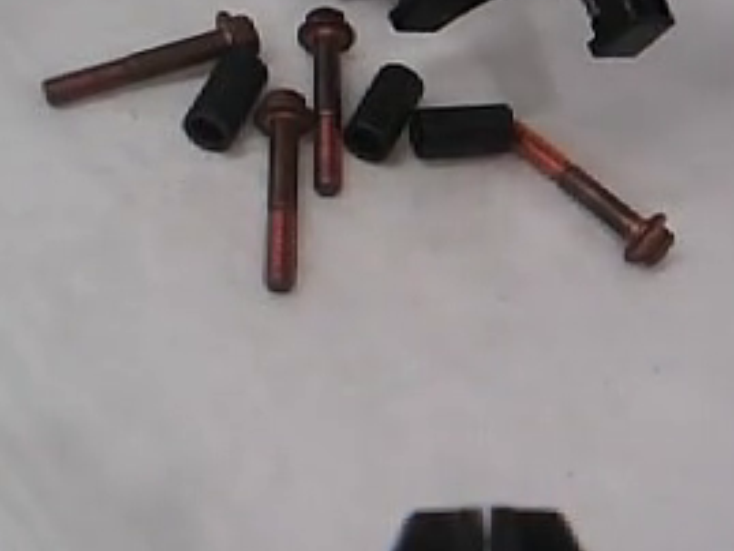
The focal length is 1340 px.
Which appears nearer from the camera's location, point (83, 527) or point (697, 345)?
point (83, 527)

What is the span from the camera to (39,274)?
409mm

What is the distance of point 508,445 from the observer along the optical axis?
1.312 feet

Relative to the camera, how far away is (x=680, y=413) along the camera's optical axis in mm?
416

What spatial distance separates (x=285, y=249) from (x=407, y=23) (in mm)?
80

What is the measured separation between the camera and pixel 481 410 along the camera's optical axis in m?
0.41

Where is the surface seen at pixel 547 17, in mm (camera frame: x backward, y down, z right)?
(-505, -98, 68)

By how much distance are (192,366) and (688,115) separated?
21.0 cm

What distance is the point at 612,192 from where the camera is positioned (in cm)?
46.0

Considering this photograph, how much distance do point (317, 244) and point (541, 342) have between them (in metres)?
0.08

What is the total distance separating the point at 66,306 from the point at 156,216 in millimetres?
42

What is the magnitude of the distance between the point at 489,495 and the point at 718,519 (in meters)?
0.07

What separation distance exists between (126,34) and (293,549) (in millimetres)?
193

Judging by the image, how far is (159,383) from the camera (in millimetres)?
394

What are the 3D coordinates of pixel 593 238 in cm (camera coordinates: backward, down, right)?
(-44.9, -1.2, 7.6)

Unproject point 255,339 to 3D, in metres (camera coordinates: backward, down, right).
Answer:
(-0.407, 0.019, -0.033)

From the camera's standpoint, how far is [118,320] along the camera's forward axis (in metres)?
0.40

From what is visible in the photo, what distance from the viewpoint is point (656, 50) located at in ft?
1.65

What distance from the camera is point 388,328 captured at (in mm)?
417

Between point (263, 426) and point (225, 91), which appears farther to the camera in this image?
point (225, 91)
